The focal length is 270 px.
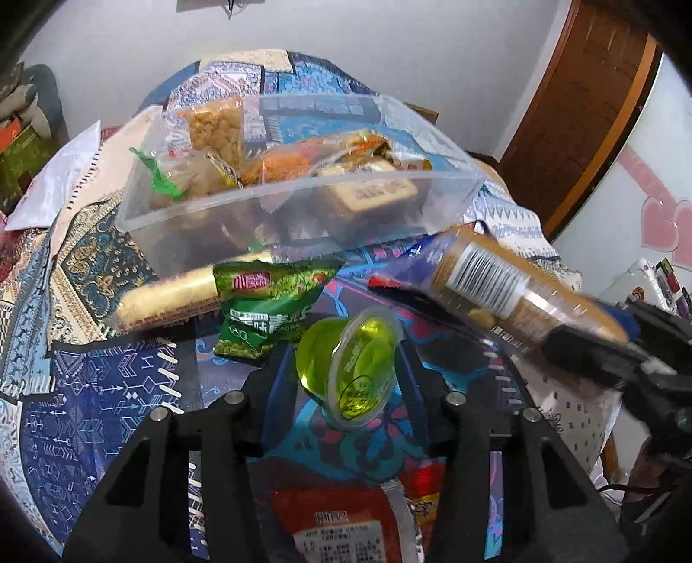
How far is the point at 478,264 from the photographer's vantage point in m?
0.10

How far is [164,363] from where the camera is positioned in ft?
0.40

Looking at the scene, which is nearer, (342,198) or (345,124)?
(342,198)

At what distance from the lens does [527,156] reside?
1.49 meters

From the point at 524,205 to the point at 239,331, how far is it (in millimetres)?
2111

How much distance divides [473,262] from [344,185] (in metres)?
0.08

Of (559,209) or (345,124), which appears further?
(559,209)

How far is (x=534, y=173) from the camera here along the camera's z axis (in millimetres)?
1460

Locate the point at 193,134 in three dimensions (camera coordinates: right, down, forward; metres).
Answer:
(-0.126, -0.120, 0.168)

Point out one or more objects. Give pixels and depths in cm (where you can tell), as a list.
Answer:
- green jelly cup [350, 372]: 10.8 cm
- white bag [56, 182]
- pale long biscuit pack [169, 298]: 11.1 cm
- red packet [341, 520]
- clear plastic box [277, 203]
- green pea packet [268, 307]: 10.9 cm

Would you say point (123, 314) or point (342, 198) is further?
point (342, 198)

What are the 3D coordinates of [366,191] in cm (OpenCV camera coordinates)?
(1.2, -5.3, 15.3)

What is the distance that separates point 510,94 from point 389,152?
6.660ft

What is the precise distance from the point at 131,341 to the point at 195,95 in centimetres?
42.0

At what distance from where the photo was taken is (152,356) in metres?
0.12

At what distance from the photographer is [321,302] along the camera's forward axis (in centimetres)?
16.5

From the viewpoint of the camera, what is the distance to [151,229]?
10.3 cm

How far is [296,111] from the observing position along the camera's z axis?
22.8 centimetres
